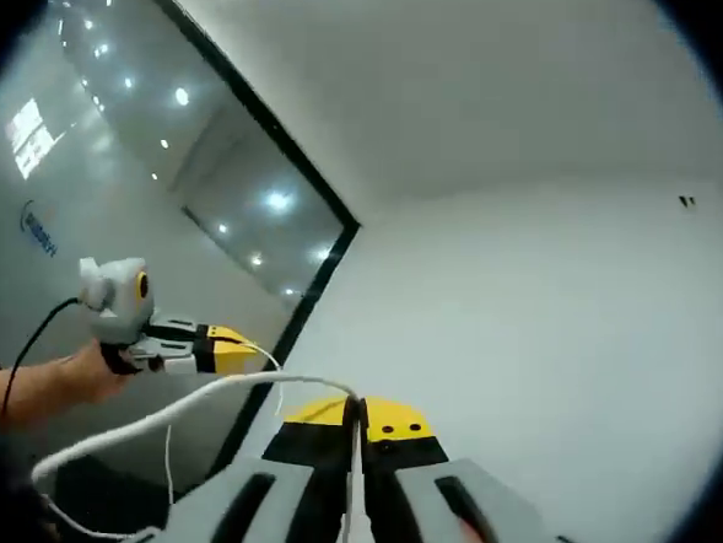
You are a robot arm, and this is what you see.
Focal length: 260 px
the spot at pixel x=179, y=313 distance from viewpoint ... 74.2 centimeters
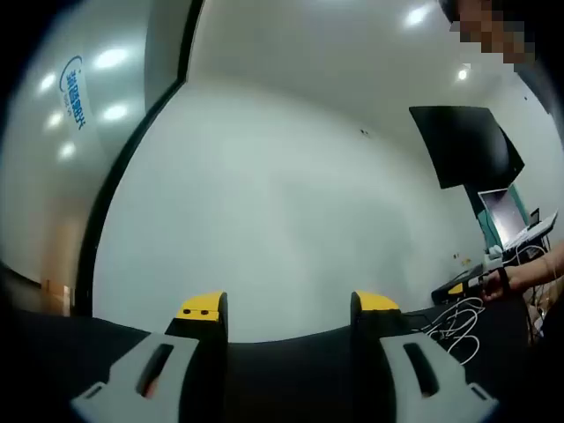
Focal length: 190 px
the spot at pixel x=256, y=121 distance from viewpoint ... 106.6 centimeters
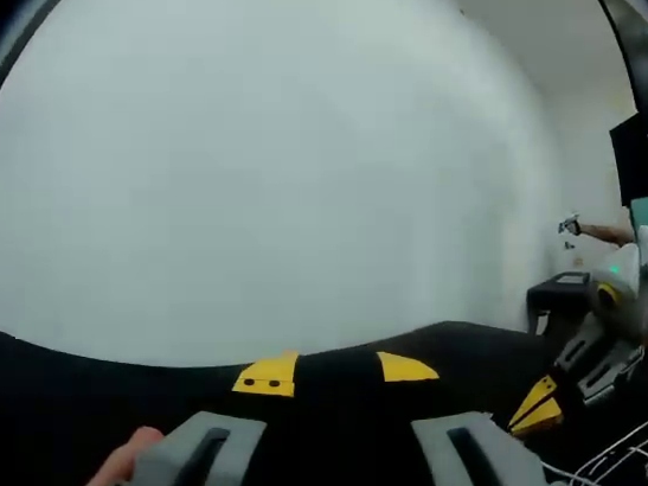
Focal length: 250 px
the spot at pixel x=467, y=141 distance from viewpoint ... 63.1 centimeters
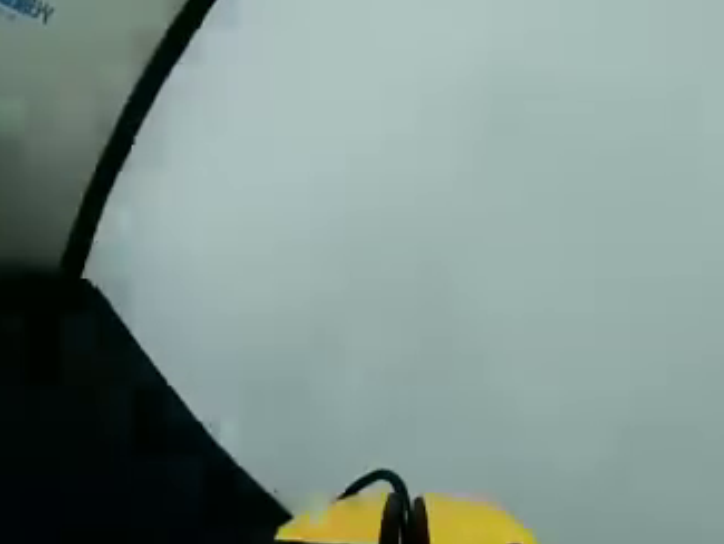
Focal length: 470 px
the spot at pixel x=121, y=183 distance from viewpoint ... 103.0 centimeters
